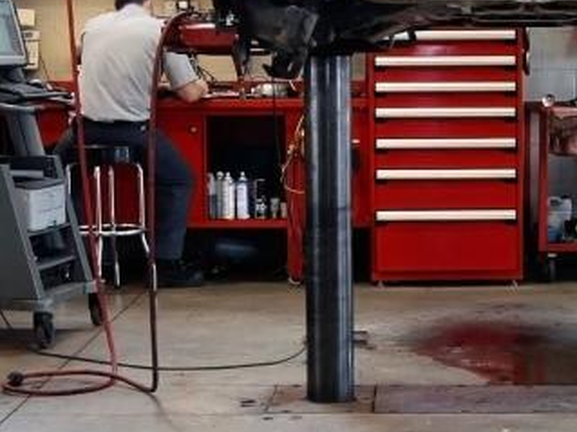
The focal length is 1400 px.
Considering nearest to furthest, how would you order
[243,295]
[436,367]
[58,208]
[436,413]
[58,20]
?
[436,413], [436,367], [58,208], [243,295], [58,20]

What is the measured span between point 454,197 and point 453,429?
10.1ft

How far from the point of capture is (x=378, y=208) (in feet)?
22.0

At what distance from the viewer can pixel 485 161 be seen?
21.9 feet

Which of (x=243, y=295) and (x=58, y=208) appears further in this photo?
(x=243, y=295)

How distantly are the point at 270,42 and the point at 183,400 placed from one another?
4.81 ft

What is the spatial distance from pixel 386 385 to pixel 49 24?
4.17m

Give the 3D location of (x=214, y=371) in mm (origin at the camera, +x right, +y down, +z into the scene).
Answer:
(-238, 511, 4693)

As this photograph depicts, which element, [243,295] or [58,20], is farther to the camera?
[58,20]

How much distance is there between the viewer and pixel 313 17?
3084 mm

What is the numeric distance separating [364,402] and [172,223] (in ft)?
9.27

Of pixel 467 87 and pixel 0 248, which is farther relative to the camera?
pixel 467 87

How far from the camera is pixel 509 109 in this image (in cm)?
660

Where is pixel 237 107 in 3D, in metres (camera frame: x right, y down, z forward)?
(-0.24, -0.53, 6.98)

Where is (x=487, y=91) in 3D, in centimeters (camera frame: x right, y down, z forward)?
(94, -59, 661)

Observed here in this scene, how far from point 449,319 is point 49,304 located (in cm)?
159

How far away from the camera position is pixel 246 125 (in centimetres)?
754

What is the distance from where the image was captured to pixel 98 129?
22.3 feet

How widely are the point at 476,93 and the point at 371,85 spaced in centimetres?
50

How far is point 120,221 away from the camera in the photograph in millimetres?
7046

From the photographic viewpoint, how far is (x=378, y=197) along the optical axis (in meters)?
6.72

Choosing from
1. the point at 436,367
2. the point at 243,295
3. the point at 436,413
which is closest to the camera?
the point at 436,413

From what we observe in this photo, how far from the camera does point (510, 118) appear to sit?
21.7 feet
